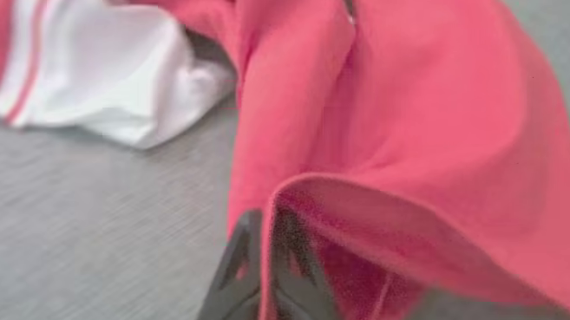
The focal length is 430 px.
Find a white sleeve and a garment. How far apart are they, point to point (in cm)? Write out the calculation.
White sleeve: at (105, 75), depth: about 17.7 cm
Garment: at (405, 140), depth: about 14.6 cm
Difference in the image plane: about 11.9 cm
Depth difference = 17.7 - 14.6 = 3.1 cm
Total distance = sqrt(difference in the image plane^2 + depth difference^2) = sqrt(11.9^2 + 3.1^2) = 12.3 cm
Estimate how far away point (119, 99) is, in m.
0.173
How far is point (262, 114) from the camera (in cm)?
12.6
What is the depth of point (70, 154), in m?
0.172
